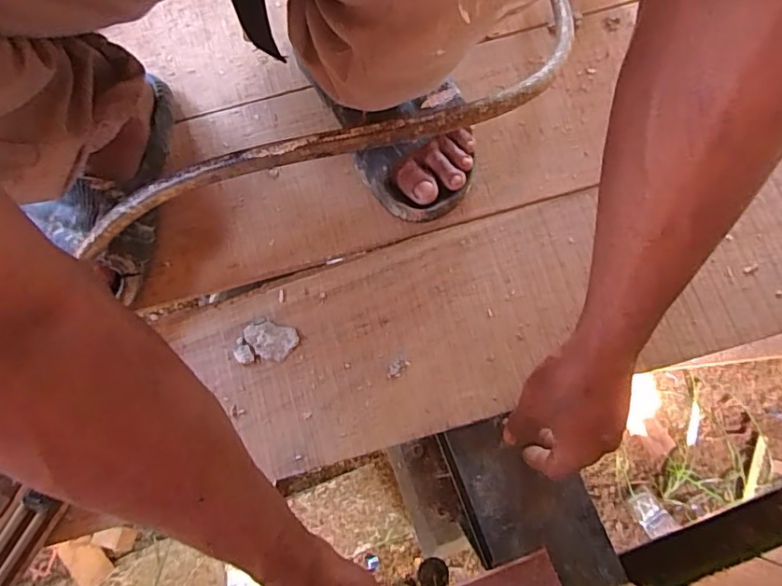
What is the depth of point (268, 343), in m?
0.501
